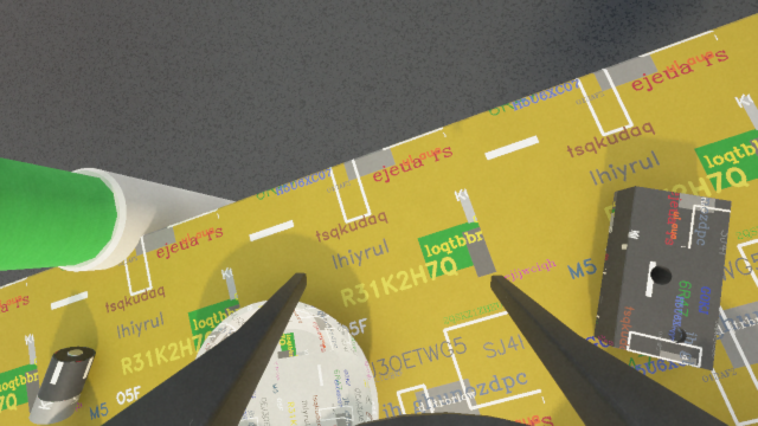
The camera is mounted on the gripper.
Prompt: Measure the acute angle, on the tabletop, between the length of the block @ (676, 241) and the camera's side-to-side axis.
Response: ~78°

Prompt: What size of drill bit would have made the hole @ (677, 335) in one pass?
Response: ~0.4 inches

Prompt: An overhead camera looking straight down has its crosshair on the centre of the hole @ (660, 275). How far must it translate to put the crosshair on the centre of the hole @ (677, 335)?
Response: ~1.4 inches

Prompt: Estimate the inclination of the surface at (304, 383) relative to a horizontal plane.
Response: ~0°

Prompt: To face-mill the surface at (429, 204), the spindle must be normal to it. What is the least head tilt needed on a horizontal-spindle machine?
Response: ~90°

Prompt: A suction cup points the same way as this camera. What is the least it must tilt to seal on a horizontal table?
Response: ~10°

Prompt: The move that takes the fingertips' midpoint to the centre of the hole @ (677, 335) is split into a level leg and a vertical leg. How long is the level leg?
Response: ~6.6 inches

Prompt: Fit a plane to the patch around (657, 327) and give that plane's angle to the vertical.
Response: ~90°

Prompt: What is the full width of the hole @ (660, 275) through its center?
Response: ~0.5 inches

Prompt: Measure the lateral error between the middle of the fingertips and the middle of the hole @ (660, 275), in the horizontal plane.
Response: ~6.3 inches

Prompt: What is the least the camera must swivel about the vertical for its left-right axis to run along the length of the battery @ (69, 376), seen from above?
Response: ~72°

